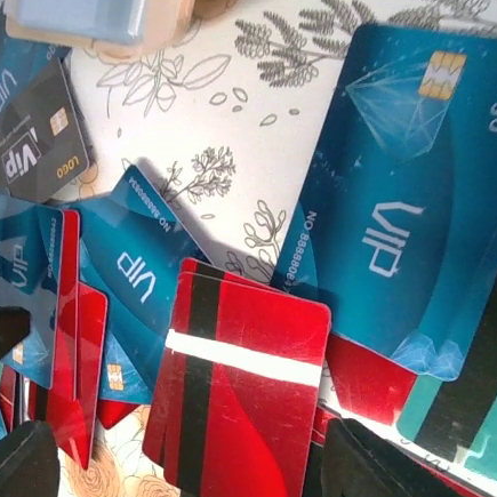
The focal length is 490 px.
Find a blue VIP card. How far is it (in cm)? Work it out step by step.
Position in the image: (448, 98)
Edges: (355, 342), (469, 37)
Apparent span = √((469 - 355)² + (342 - 37)²) = 326 px
Physical span ≈ 8.5 cm
Depth = focal length · physical span / apparent span = 490 · 8.5 / 326 = 12.8 cm
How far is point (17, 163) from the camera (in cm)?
23.5
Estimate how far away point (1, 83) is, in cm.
23.9
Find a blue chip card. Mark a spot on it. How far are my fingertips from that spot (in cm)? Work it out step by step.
Where the fingertips would meet: pixel (195, 446), depth ≈ 9.5 cm
Blue chip card: pixel (135, 239), depth ≈ 19.0 cm
Forward = object depth - fingertip depth = 19.0 - 9.5 = 9.5 cm
Right of the fingertips ≈ -2.2 cm
Down from the fingertips ≈ -4.6 cm
Straight-line distance = √(forward² + right² + down²) = √(9.5² + (-2.2)² + (-4.6)²) = 10.8 cm
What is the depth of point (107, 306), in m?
0.203
